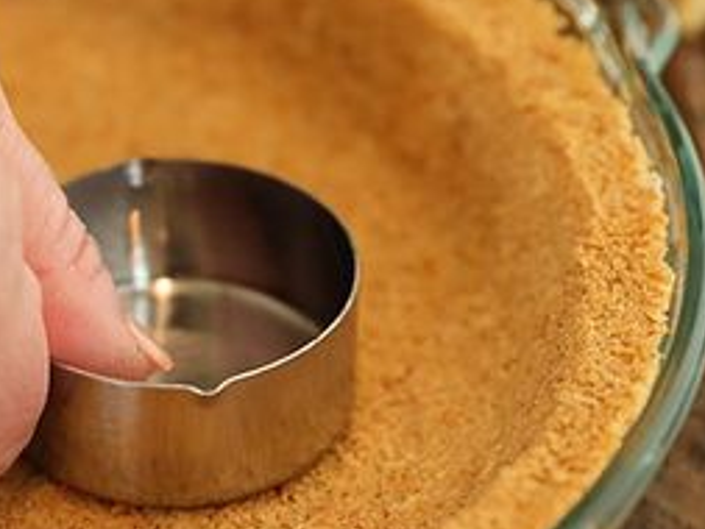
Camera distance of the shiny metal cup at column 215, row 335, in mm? 635 millimetres from the camera.
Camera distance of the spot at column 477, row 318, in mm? 616 millimetres from the camera.
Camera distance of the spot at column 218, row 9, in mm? 699 millimetres from the camera.
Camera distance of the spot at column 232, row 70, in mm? 691 millimetres from the camera.
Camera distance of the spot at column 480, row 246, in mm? 633 millimetres from the camera.
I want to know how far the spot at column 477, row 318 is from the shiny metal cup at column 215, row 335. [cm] Around 5.2 centimetres.
